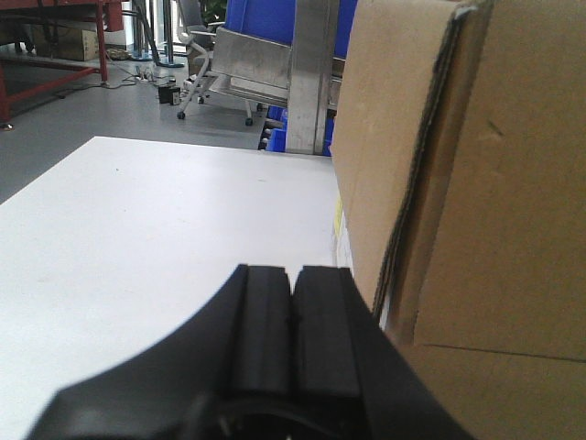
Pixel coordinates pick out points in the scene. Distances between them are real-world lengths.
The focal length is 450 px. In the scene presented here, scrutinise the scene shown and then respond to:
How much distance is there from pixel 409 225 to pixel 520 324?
0.203ft

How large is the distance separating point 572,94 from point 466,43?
38mm

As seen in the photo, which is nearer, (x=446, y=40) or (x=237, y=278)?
(x=237, y=278)

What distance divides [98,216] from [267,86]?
0.384 meters

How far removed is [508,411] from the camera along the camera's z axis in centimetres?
20.3

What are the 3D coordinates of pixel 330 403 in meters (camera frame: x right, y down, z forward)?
(0.008, 0.033, 0.074)

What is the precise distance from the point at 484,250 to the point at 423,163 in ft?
0.132

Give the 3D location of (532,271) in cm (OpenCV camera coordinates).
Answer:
(9.4, 2.7, 17.4)

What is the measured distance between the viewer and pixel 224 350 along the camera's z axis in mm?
76

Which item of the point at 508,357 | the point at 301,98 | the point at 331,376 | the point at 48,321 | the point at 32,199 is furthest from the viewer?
the point at 301,98

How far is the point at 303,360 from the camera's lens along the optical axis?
0.269 ft

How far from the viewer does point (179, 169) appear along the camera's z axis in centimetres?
66.7

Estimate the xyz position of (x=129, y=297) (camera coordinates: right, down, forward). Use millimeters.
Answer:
(-133, 85, 395)

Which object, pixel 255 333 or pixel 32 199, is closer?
pixel 255 333

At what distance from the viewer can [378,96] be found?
0.777 feet

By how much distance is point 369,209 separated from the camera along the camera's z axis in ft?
0.754

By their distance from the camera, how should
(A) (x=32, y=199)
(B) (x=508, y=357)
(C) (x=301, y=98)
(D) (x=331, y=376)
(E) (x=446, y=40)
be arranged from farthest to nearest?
(C) (x=301, y=98) → (A) (x=32, y=199) → (B) (x=508, y=357) → (E) (x=446, y=40) → (D) (x=331, y=376)

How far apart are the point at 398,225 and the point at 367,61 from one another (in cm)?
14.2

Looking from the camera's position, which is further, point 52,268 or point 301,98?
point 301,98

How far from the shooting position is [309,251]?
0.486m

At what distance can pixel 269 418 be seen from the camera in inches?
2.87

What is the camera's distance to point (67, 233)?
0.479 metres

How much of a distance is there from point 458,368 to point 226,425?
153mm
